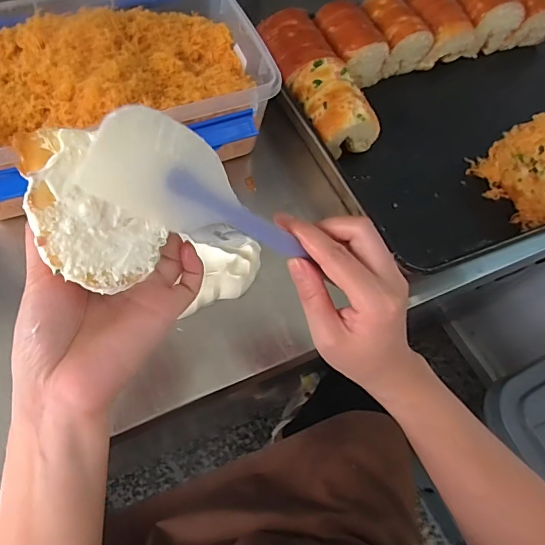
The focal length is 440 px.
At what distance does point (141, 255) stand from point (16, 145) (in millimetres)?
84

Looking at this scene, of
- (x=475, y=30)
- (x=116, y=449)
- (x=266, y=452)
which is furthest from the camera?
(x=116, y=449)

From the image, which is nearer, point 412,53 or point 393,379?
point 393,379

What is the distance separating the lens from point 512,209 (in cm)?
57.3

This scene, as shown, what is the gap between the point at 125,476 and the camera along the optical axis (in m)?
1.056

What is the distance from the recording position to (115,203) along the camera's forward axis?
0.711 feet

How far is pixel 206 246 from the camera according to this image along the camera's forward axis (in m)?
0.465

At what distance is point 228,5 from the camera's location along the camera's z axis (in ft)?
1.687

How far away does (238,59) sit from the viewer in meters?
0.529

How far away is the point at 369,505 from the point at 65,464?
0.487 meters

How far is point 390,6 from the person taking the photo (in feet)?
2.020

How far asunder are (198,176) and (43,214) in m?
0.085

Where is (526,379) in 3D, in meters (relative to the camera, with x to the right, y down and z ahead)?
(0.377, 0.158, 0.762)

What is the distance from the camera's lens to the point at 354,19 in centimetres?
58.7

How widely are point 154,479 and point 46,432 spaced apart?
98.2 centimetres

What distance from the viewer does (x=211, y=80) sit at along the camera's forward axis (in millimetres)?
489

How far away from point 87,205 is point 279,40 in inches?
17.47

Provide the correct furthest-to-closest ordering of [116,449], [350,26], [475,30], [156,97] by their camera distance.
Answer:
[116,449], [475,30], [350,26], [156,97]

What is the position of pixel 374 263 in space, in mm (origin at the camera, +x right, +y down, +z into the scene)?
(65, -8, 310)

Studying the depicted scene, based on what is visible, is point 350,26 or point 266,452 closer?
point 350,26

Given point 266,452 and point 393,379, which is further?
point 266,452

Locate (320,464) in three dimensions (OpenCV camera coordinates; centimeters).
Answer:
(5.9, 27.1, 66.6)

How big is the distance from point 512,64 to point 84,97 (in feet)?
2.263
